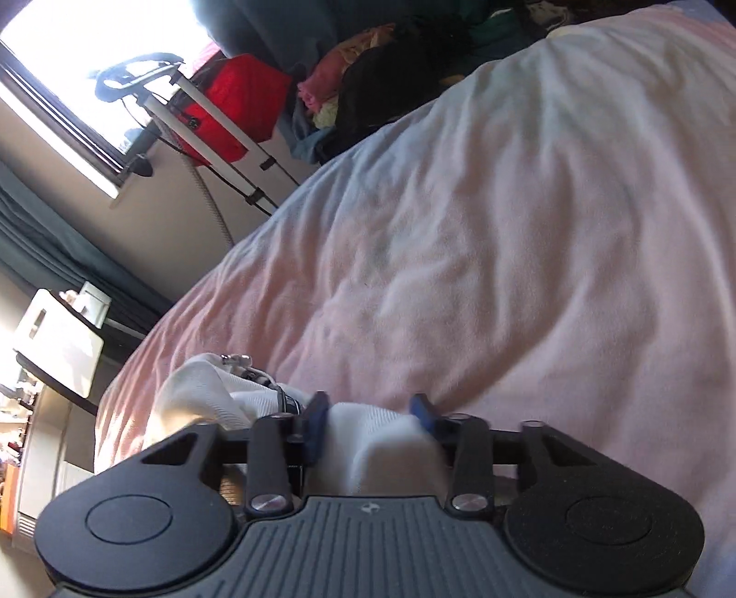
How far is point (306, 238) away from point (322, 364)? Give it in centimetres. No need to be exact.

12cm

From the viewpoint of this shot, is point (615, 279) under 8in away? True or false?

true

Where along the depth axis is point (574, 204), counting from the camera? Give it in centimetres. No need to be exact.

16cm

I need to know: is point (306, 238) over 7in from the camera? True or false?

true

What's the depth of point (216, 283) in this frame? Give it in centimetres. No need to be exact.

33cm

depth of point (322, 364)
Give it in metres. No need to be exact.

0.21m

